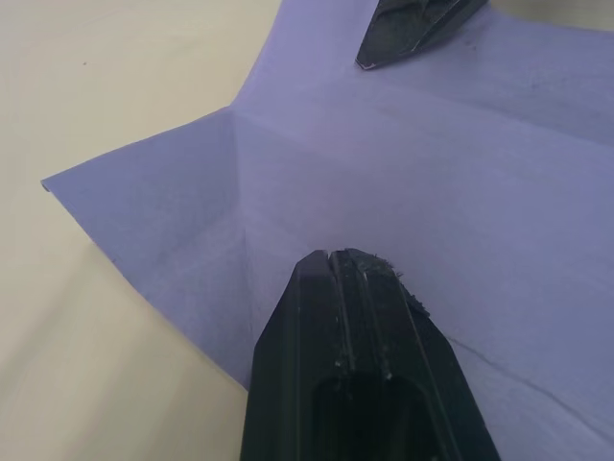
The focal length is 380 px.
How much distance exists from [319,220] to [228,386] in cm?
4.8

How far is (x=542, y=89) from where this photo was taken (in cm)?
11.7

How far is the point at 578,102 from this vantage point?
0.365 feet

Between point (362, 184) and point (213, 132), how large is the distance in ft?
0.165

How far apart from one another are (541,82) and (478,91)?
2.0cm

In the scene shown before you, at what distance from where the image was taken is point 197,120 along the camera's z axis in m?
0.123

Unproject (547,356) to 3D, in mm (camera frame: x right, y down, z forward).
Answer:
(49, 26, 77)

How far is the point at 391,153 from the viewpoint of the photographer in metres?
0.112

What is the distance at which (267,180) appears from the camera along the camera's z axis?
0.112m

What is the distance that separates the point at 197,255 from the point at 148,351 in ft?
0.083

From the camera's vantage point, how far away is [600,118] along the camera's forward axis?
0.352ft

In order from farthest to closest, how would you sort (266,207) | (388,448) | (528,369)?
(266,207) → (528,369) → (388,448)

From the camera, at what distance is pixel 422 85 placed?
122 millimetres

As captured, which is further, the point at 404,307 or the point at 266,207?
the point at 266,207

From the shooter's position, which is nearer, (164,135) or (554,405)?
(554,405)

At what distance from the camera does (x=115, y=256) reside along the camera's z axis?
0.095 meters

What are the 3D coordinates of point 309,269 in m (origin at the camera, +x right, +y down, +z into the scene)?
(0.000, 0.008, 0.076)

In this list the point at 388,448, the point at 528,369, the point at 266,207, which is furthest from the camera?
the point at 266,207

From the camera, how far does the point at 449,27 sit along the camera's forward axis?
0.118m

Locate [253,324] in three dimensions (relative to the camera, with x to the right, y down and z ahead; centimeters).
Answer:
(-1.3, 2.2, 8.9)

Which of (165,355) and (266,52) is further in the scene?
(266,52)
